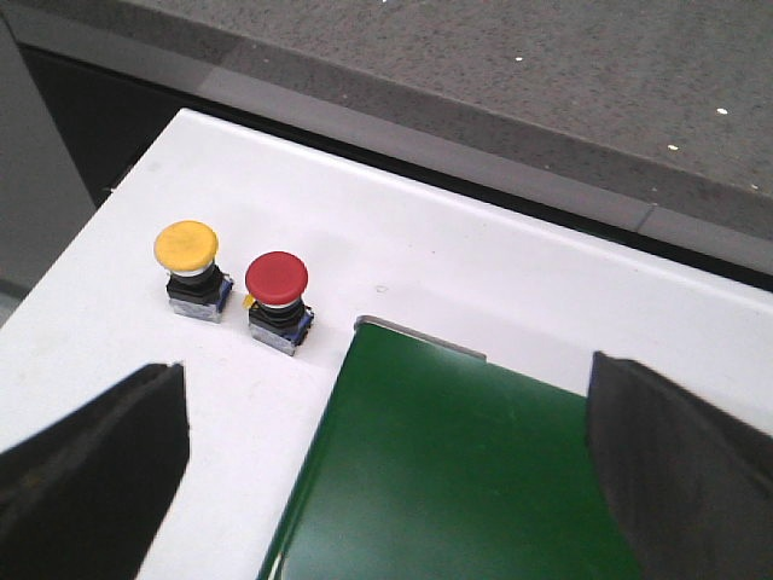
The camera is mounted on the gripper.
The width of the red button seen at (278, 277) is 3.7 centimetres.
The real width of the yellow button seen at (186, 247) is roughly 3.7 centimetres.
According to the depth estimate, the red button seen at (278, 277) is 36.1 centimetres from the camera.
